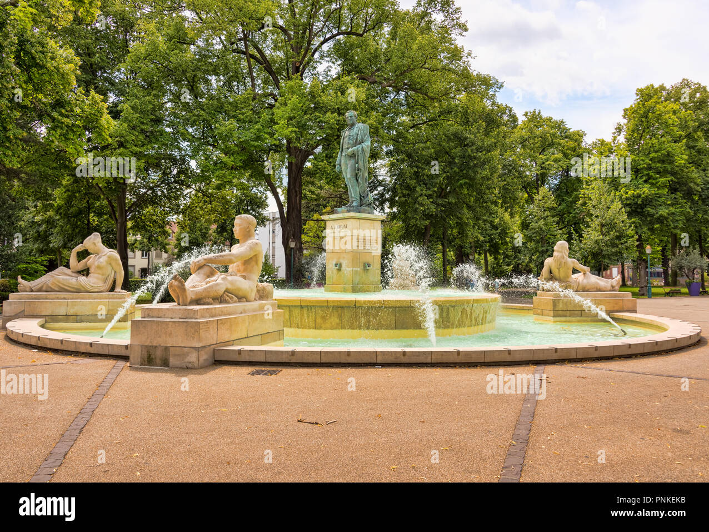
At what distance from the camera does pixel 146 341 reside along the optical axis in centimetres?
664

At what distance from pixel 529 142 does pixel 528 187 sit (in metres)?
4.66

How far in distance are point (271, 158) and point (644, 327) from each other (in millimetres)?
19189

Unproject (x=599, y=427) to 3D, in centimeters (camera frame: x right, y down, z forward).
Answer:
(218, 144, 414)

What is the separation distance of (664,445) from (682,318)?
14150 millimetres

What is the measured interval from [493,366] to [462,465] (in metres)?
3.71

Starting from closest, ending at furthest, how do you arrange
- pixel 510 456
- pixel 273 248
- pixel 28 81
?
1. pixel 510 456
2. pixel 28 81
3. pixel 273 248

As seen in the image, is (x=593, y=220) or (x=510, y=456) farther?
(x=593, y=220)

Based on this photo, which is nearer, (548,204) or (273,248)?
(548,204)

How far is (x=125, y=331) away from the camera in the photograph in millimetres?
10888

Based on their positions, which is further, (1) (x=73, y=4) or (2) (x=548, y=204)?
(2) (x=548, y=204)

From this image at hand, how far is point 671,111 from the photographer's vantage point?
119 ft

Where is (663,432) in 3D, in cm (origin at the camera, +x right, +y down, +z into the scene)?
(267, 144, 400)

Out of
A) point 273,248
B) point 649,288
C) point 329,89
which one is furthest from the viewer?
point 273,248

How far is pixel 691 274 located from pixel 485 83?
72.5ft

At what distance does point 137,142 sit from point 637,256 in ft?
114

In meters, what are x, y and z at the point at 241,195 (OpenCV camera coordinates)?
(-7.27, -4.52, 29.82)

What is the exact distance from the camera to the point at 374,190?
31195 mm

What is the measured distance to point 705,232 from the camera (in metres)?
41.1

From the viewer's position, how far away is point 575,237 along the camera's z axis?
1433 inches

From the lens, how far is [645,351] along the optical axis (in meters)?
7.82

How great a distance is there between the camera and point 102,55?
23.7 metres

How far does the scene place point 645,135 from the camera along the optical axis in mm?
36645
